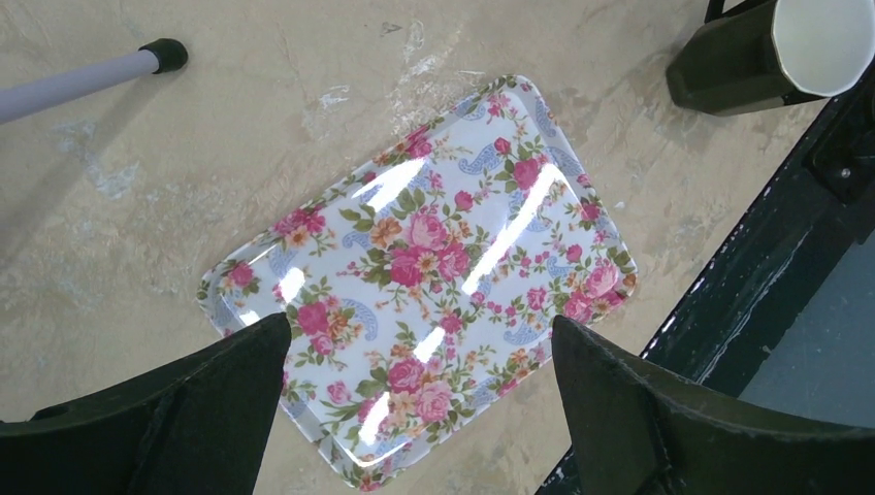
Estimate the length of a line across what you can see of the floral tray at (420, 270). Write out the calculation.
Physical size ≈ 21.3 cm
Opposite edges: (352, 174), (506, 392)
Apparent size = sqrt((506 - 352)^2 + (392 - 174)^2) = 267 px
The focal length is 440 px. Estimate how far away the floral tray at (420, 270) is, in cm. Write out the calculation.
Depth = focal length * physical size / apparent size = 440 * 21.3 / 267 = 35.1 cm
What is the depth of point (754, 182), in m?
0.414
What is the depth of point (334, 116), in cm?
32.7
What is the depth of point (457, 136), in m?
0.345
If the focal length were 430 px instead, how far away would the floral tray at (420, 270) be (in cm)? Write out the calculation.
Depth = focal length * physical size / apparent size = 430 * 21.3 / 267 = 34.3 cm
